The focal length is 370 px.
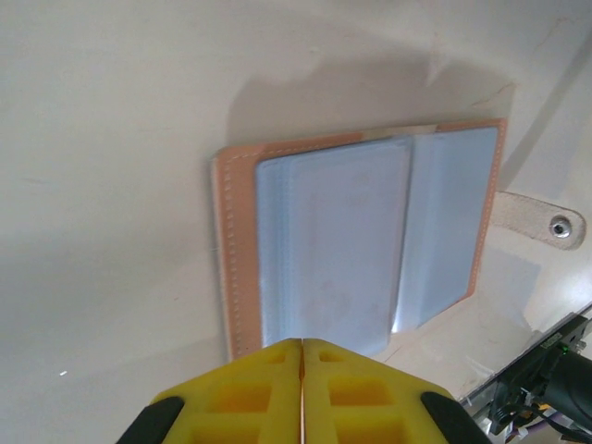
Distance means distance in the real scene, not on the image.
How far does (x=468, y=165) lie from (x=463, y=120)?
22 millimetres

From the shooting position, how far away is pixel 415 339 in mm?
209

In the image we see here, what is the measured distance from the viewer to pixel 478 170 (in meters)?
0.175

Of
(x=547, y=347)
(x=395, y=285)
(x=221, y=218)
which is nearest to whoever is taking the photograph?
(x=221, y=218)

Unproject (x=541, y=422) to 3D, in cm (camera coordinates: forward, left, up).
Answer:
(42.2, -28.7, -23.6)

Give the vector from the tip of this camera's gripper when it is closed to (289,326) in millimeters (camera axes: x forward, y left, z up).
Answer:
(36, 4, -2)

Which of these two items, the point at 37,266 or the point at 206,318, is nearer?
the point at 37,266

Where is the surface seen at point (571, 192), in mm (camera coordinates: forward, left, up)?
(287, -219, 23)

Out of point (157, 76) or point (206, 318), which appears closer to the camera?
point (157, 76)

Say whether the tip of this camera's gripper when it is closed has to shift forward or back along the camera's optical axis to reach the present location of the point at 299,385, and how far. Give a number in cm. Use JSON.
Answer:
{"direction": "back", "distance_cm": 2.4}

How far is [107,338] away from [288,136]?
8.0cm

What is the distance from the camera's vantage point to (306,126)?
0.120 metres

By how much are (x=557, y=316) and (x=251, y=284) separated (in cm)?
39.1

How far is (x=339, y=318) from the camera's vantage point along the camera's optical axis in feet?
0.469

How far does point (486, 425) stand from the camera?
33.6 cm

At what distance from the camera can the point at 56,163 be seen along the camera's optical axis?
0.272 feet

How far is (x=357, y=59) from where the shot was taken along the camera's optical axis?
12.4cm

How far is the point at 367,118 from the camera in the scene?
5.32 inches

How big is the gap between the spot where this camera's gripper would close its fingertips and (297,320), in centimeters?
3.7

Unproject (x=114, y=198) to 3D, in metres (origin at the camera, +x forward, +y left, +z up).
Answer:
(0.092, 0.047, 0.006)

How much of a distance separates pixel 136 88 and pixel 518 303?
315 mm

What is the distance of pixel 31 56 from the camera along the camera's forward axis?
75 mm

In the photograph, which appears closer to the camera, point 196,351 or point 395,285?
point 196,351

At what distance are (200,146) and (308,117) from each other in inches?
1.51

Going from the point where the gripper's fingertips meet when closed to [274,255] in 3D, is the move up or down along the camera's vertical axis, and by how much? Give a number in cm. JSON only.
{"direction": "up", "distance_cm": 2.4}

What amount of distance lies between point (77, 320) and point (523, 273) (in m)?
0.295

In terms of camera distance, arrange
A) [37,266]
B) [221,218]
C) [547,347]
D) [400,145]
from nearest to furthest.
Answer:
[37,266], [221,218], [400,145], [547,347]
